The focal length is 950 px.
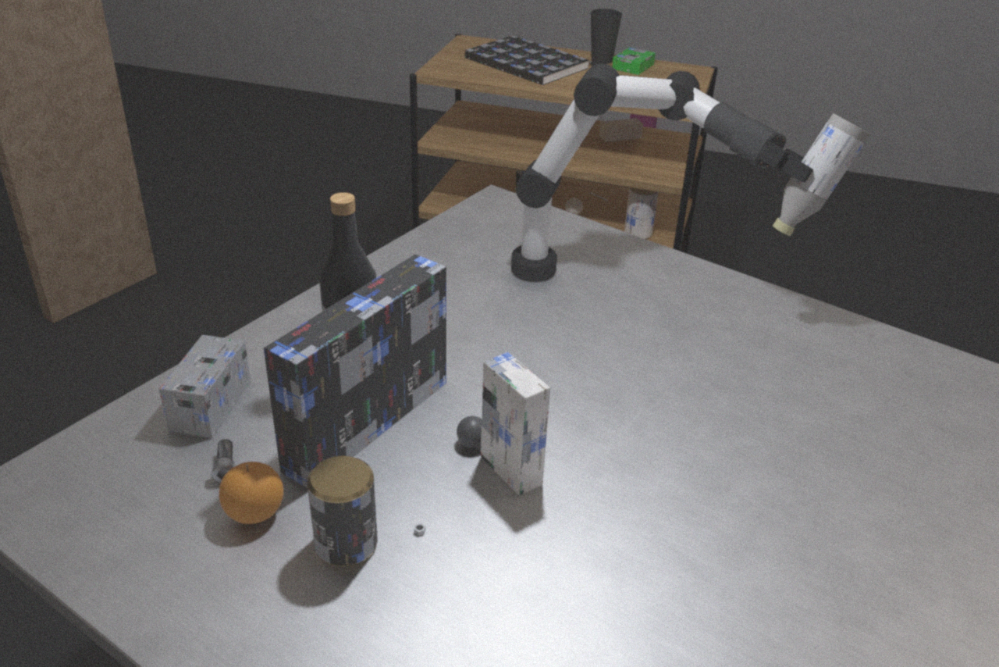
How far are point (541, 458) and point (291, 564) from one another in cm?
32.5

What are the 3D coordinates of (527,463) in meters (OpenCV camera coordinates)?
(0.034, 0.161, 1.171)

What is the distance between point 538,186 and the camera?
1.521 metres

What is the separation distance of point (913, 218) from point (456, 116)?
2.004 metres

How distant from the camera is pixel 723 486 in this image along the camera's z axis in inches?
48.13

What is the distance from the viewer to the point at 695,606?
1062 mm

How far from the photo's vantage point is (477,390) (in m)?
1.368

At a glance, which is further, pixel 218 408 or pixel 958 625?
pixel 218 408

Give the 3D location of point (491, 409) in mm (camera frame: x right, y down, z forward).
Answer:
(-10, 95, 1185)

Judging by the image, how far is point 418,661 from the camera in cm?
99.1

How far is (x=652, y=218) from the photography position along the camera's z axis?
2.196m

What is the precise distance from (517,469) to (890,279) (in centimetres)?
236.0

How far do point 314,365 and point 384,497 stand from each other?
199 mm

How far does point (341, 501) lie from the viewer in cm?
103.1

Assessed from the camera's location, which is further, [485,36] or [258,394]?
[485,36]

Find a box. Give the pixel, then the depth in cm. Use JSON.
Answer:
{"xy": [205, 386], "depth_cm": 124.0}

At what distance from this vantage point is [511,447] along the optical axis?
3.845 ft
